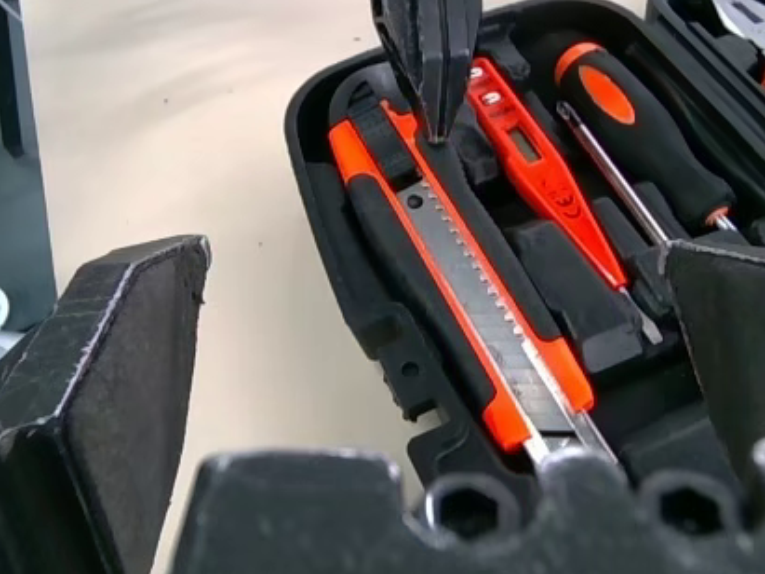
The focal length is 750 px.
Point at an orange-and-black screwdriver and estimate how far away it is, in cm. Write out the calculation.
Location: (639, 131)
Edge pixels: (611, 154), (665, 109)
Size in pixels = sqrt((665 - 611)^2 + (154 - 109)^2) = 70 px
Physical size ≈ 2.4 cm
Depth = focal length * physical size / size in pixels = 750 * 2.4 / 70 = 25.7 cm
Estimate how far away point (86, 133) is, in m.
0.301
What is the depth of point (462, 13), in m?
0.218
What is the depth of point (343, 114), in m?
0.267
